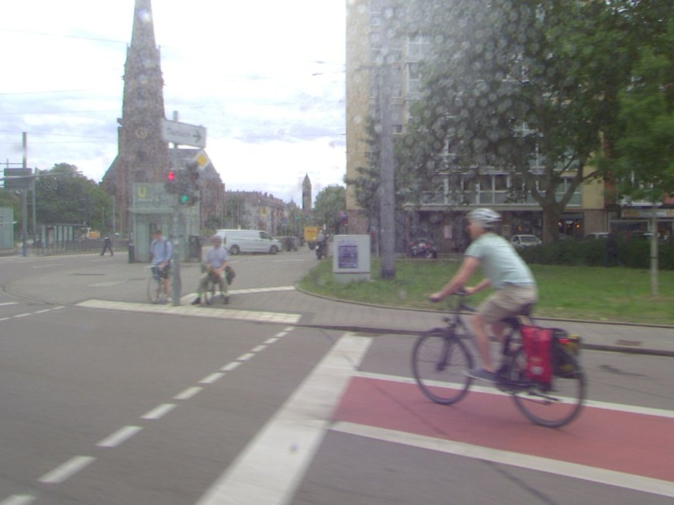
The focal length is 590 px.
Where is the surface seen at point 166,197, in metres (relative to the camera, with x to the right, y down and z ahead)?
(-9.44, -2.94, 33.51)

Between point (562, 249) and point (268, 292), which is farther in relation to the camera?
point (562, 249)

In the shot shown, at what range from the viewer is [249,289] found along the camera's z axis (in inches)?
687

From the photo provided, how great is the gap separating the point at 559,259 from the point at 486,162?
10271 millimetres

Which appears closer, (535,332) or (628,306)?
(535,332)

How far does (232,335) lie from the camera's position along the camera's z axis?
33.8 ft

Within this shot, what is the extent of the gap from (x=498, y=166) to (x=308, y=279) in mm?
23376

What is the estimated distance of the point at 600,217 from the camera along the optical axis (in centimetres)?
4462

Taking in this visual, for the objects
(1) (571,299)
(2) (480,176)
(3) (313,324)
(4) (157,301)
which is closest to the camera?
(3) (313,324)

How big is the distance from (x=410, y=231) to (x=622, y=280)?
25.9m

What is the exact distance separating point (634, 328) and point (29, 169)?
44.0m

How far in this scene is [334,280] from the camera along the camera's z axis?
1781cm

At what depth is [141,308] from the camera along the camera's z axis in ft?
47.1

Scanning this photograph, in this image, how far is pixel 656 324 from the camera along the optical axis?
1003 cm

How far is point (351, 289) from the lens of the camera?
52.1 feet

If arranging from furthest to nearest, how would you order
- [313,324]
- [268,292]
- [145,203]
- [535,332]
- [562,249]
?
[145,203] → [562,249] → [268,292] → [313,324] → [535,332]

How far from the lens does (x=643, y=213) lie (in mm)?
44023

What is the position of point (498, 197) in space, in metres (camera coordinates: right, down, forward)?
(12.30, -4.03, 43.76)

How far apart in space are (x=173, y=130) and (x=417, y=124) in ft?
84.2

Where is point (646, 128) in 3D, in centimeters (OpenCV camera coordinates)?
(701, -271, 1281)

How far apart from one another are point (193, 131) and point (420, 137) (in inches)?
943

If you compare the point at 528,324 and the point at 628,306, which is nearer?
the point at 528,324

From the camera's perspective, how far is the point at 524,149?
33010 mm
